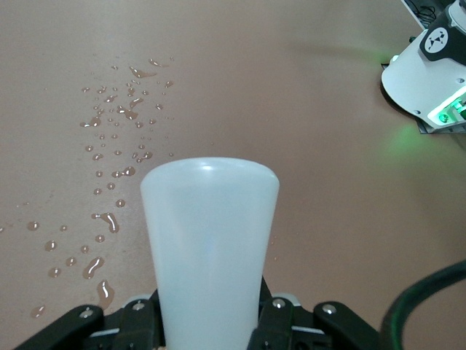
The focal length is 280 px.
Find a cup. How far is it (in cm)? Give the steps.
Pixel: (209, 207)
Edge pixels: (152, 253), (265, 253)
Size in pixels = 265 - 152 = 113 px
Actual size: about 5.0 cm
Distance from the camera = focal length * actual size / size in pixels = 280 * 5.0 / 113 = 12.4 cm
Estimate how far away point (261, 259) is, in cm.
12.6
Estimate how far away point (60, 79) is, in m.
0.406
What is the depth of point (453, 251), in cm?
40.7
